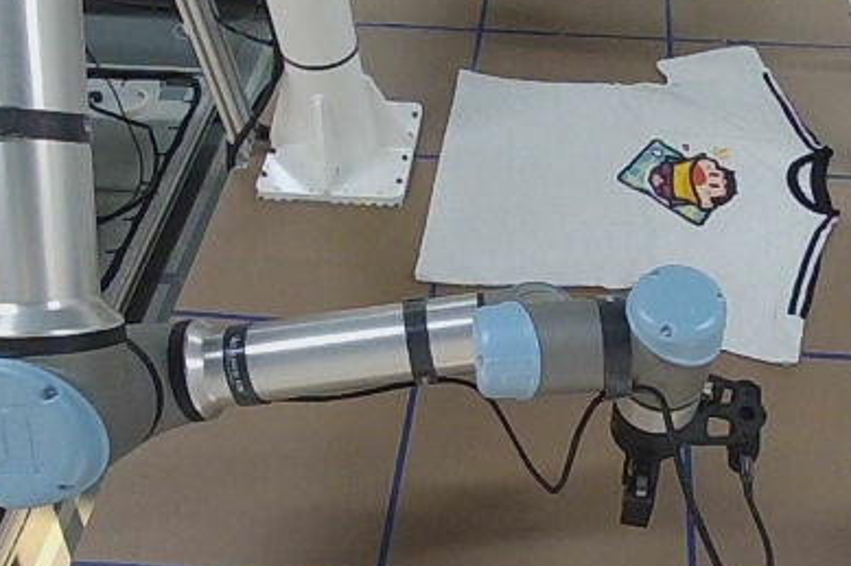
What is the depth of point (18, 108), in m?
0.549
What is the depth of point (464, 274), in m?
1.313
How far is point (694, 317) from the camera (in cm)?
59.2
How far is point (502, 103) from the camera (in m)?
1.567
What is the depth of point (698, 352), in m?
0.603
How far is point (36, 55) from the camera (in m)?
0.550
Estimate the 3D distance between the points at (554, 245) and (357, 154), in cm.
39.9
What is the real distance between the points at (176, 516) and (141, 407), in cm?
47.6
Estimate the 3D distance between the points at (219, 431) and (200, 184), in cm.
178.4
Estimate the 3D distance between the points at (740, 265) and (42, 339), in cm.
103.2
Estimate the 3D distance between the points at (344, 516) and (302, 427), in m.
0.157
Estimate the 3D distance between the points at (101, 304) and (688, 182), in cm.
106.4
